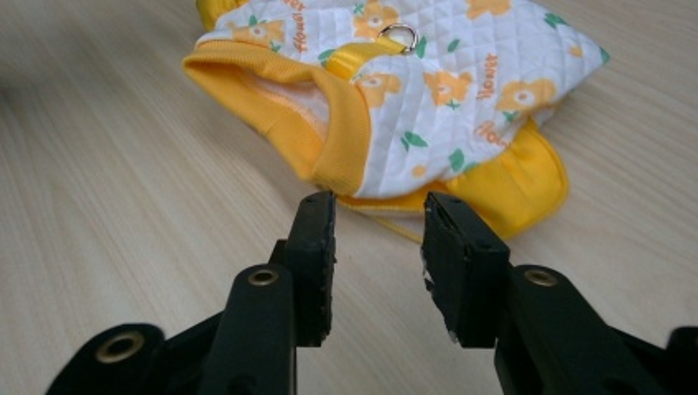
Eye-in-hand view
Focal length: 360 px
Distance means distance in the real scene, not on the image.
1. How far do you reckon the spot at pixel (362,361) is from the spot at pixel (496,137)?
11.8 centimeters
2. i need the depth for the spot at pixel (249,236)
18.3 centimeters
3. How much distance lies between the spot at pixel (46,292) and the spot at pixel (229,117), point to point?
13.1 centimeters
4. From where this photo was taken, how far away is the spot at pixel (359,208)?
17.3 centimeters
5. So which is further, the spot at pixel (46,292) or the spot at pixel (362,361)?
the spot at pixel (46,292)
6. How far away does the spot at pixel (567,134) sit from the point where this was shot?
20.2 centimeters
